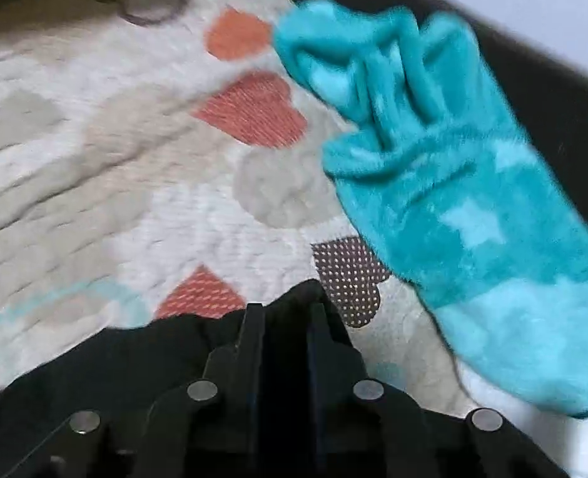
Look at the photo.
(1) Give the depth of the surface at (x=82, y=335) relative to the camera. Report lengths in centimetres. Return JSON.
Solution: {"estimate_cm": 19.9}
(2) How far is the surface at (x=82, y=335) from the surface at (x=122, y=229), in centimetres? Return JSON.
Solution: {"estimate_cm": 7.5}
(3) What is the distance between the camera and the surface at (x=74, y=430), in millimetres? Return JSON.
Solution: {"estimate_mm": 64}
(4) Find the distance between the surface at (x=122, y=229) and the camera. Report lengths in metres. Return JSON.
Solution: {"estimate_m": 0.237}
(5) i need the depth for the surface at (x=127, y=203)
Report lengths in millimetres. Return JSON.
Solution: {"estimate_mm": 244}
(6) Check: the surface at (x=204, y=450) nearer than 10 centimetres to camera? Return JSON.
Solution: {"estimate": true}
